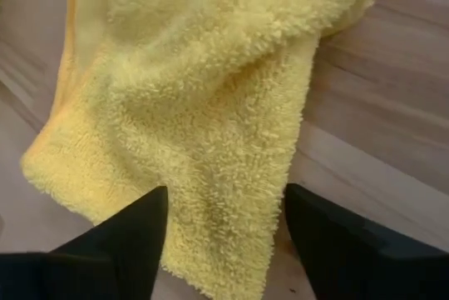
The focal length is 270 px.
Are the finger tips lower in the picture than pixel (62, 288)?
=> no
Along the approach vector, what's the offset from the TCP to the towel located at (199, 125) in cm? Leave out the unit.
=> 1.2
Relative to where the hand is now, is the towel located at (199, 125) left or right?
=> left
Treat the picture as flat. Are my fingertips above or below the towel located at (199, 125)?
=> below
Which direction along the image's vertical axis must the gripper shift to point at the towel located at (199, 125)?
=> up
